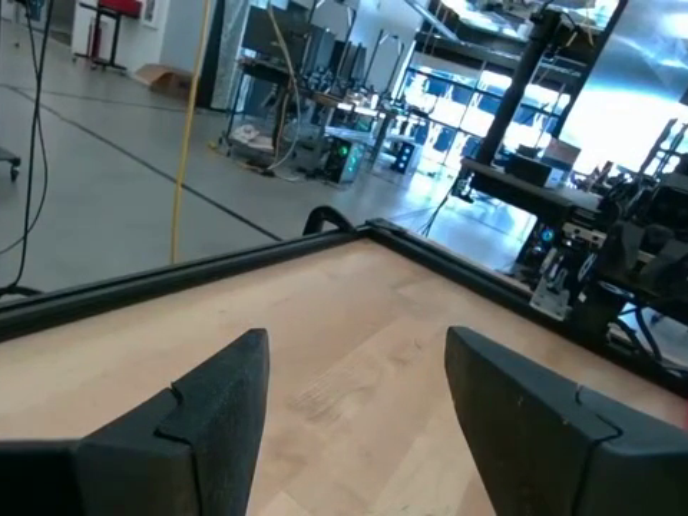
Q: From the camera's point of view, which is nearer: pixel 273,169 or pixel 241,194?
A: pixel 241,194
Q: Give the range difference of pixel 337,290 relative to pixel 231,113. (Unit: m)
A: -4.6
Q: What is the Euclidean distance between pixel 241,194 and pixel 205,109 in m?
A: 2.6
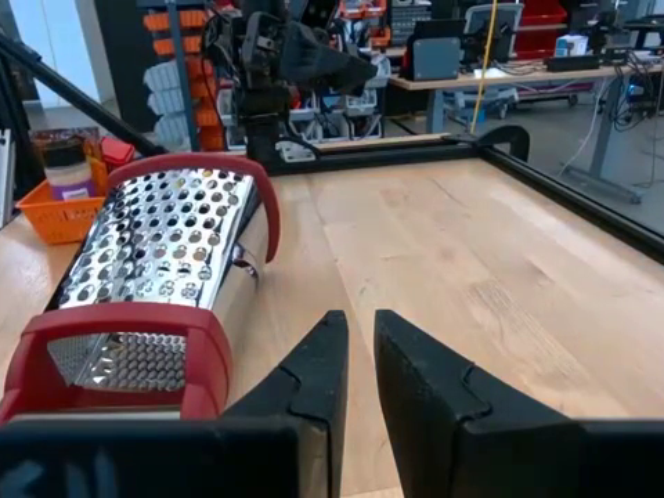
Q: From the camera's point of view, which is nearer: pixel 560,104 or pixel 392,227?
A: pixel 392,227
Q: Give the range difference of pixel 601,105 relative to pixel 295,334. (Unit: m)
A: 2.6
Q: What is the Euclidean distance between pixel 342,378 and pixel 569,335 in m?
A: 0.3
